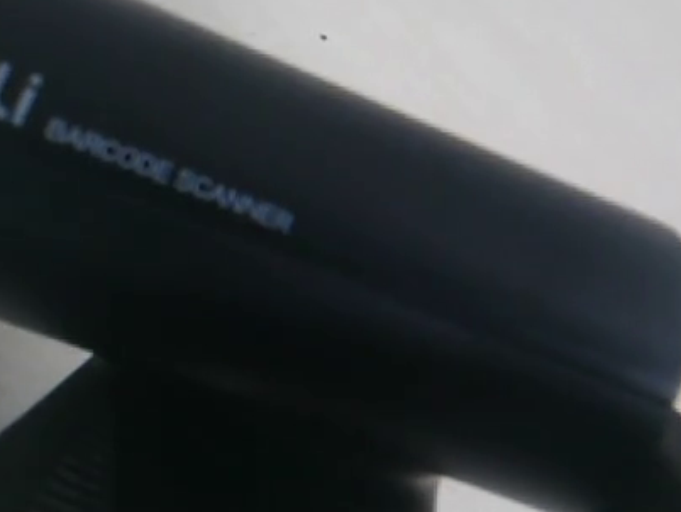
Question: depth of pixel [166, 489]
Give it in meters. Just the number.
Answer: 0.106

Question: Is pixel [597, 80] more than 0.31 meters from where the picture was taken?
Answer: no

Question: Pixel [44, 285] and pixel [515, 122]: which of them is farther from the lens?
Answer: pixel [515, 122]

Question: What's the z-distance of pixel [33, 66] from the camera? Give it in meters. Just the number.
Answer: 0.081

